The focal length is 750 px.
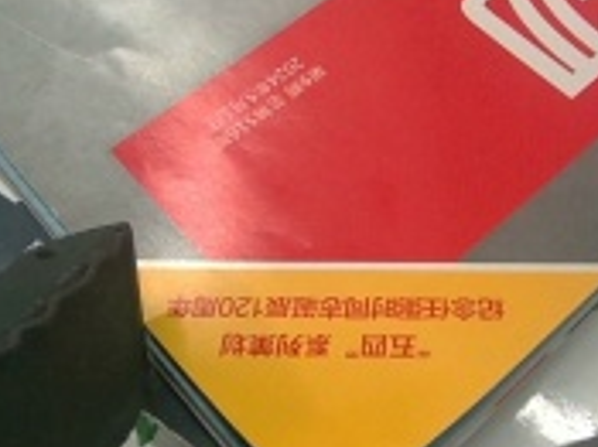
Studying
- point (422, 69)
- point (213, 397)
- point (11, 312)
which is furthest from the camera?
point (422, 69)

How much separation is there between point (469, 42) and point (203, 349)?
63 millimetres

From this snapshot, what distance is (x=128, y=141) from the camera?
0.382ft

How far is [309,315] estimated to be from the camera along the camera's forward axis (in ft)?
0.329

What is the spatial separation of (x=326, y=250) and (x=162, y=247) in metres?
0.022

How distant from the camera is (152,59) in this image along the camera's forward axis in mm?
122

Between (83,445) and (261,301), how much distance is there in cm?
3.2

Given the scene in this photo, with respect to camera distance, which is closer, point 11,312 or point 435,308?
point 11,312

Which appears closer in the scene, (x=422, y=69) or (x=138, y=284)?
(x=138, y=284)

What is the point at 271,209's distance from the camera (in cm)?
10.8

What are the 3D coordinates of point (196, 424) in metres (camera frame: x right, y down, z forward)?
(-0.013, 0.027, 0.102)

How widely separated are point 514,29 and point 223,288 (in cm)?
6.2

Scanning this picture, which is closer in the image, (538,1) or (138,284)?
(138,284)

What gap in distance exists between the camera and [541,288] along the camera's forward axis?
0.319ft

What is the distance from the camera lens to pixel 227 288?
0.099 meters

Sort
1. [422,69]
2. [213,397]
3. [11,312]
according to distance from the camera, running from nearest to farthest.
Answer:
[11,312]
[213,397]
[422,69]

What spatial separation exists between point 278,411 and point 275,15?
0.211 ft

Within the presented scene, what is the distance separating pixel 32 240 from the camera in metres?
0.115

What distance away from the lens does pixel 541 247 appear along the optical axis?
0.328 feet

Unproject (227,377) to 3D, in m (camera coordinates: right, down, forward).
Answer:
(-0.009, 0.019, 0.096)

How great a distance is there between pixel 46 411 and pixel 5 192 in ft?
0.190

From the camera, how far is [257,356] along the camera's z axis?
0.323 ft

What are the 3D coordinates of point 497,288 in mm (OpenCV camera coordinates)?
(27, 9, 98)
